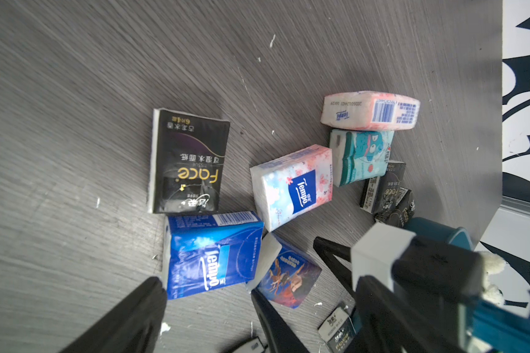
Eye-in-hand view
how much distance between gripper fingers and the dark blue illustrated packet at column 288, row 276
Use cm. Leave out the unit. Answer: 11.2
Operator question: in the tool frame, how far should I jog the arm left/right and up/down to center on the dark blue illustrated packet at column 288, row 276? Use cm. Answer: right 3.1 and down 8.2
